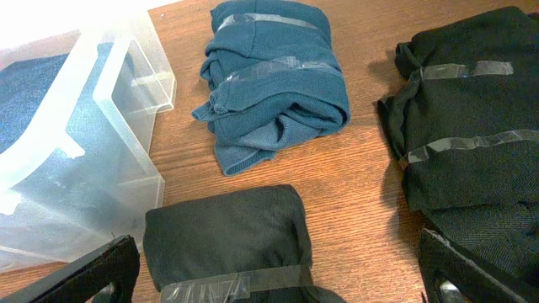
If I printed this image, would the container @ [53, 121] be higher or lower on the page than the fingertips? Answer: Higher
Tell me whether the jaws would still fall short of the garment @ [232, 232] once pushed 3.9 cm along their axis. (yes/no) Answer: Yes
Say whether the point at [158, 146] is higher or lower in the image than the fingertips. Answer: Higher
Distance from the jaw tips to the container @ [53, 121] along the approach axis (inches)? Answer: About 2.0 in
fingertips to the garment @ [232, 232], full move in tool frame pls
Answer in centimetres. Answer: Left 2.3 cm, then down 5.5 cm, then forward 7.2 cm
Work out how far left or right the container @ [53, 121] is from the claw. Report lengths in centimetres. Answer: Left 10.3 cm
